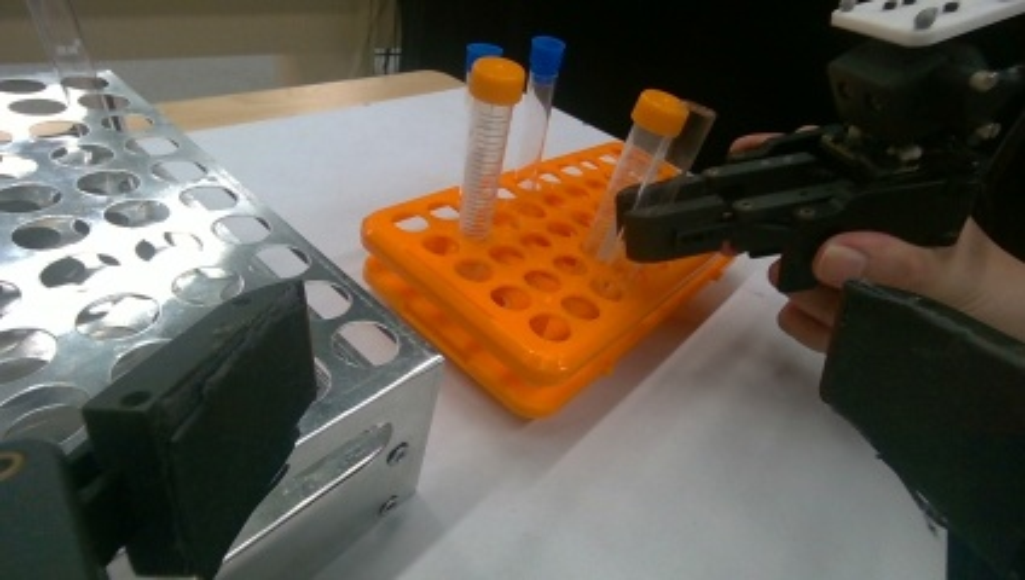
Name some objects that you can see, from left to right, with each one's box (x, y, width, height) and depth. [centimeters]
orange test tube rack: [363, 143, 367, 275], 22.1 cm
blue-capped test tube: [459, 56, 66, 186], 20.0 cm
blue-capped test tube: [464, 41, 39, 41], 23.9 cm
blue-capped test tube: [515, 36, 51, 152], 25.5 cm
clear glass tube: [515, 75, 39, 116], 27.8 cm

